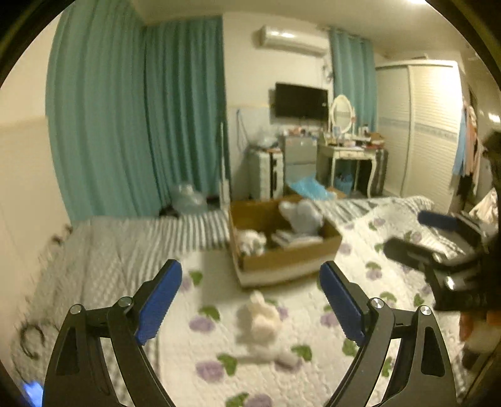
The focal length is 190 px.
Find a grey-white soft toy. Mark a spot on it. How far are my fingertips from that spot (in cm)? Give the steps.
Where the fingertips would meet: at (248, 260), depth ≈ 13.1 cm
Grey-white soft toy: at (305, 219), depth ≈ 41.0 cm
Ahead = object depth − fingertip depth = 41.0 − 13.1 = 27.9 cm
Right of the fingertips ≈ 12.4 cm
Down from the fingertips ≈ -1.5 cm
Total distance = √(ahead² + right² + down²) = √(27.9² + 12.4² + (-1.5)²) = 30.6 cm
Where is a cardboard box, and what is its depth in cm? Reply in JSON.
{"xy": [279, 265], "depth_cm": 34.5}
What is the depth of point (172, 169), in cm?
209.9
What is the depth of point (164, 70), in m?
1.595
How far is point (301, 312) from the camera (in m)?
0.324
